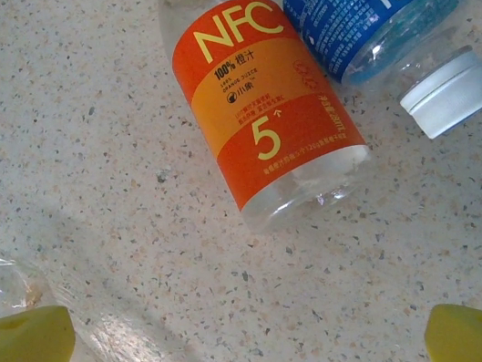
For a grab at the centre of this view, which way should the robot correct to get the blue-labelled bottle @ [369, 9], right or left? Right.
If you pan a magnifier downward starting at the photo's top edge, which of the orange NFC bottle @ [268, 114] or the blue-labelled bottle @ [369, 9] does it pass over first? The blue-labelled bottle.
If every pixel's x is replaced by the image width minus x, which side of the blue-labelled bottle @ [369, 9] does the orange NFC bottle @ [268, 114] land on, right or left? Right.
